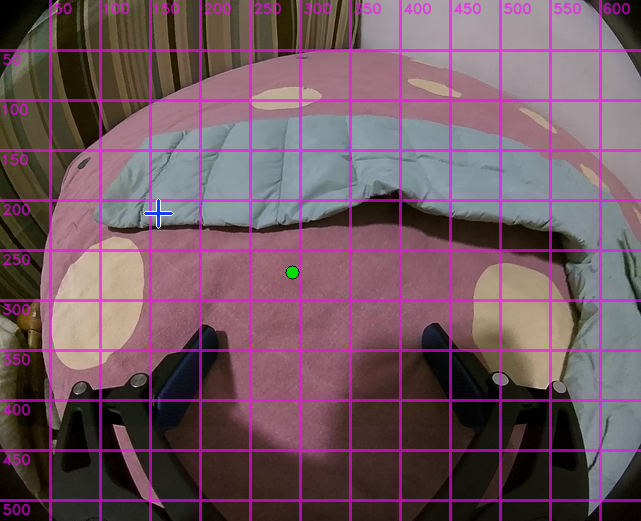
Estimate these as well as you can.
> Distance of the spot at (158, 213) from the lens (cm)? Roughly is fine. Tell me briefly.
Roughly 14 cm.
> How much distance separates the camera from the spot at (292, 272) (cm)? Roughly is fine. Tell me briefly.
Roughly 13 cm.
